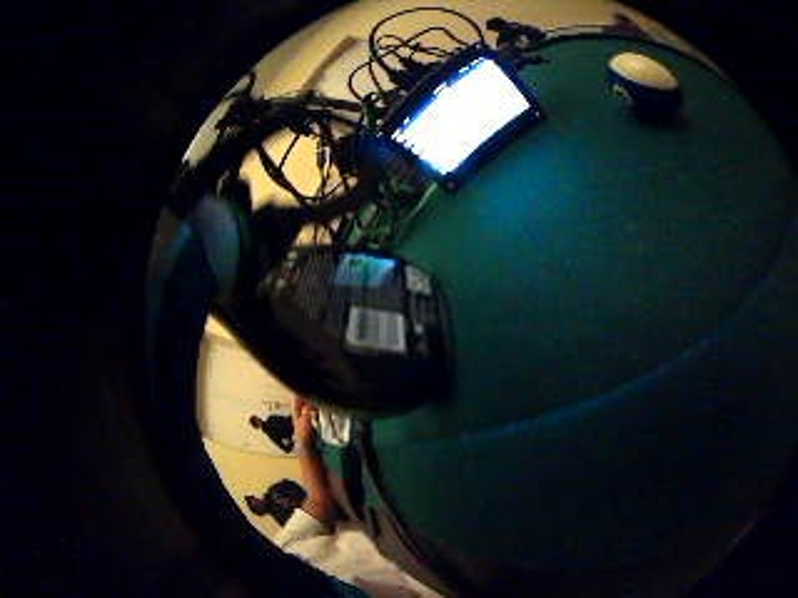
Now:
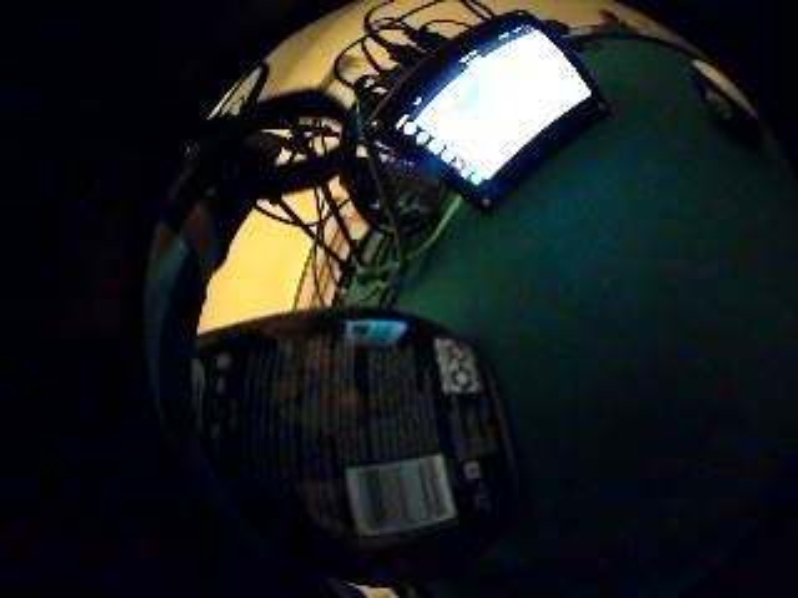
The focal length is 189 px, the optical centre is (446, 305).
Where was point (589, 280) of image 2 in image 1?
[492, 224]
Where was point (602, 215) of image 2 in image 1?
[508, 190]
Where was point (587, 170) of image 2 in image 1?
[511, 163]
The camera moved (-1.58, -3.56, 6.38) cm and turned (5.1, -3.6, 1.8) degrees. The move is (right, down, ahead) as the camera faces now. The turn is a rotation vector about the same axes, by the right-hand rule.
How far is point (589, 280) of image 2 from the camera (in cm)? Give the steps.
Match in image 1: (492, 224)
Lens distortion: too large to triangulate
Depth ≈ 5.9 cm
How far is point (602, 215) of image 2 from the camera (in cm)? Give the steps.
Match in image 1: (508, 190)
Lens distortion: too large to triangulate
Depth ≈ 5.9 cm
